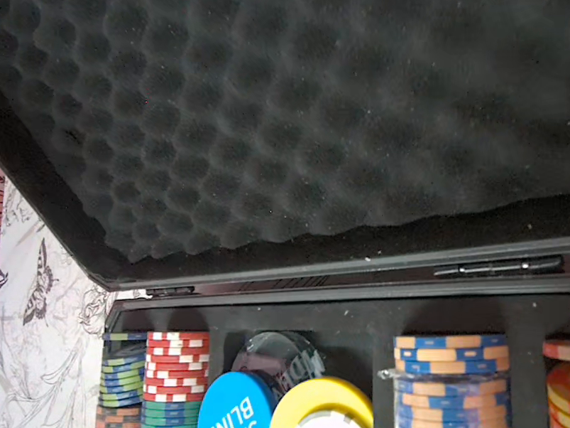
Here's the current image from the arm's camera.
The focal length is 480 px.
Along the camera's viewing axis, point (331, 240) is 20.1 cm out.
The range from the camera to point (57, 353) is 51.6 cm.
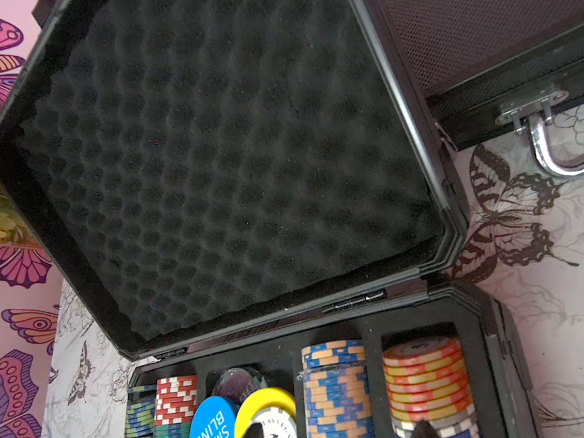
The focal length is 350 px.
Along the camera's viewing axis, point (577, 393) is 14.8 cm out.
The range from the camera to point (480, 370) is 13.9 cm.
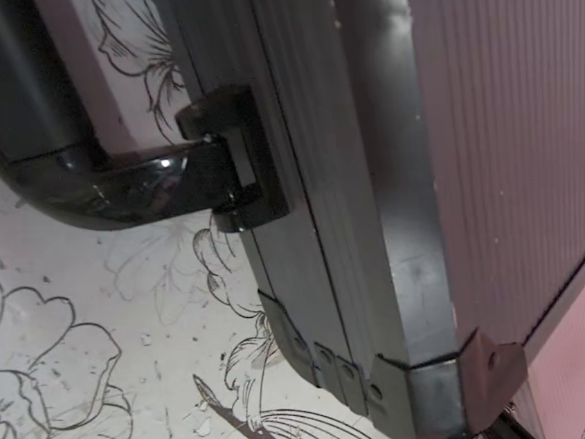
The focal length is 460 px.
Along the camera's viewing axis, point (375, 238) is 11.9 cm out.
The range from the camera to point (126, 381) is 17.7 cm.
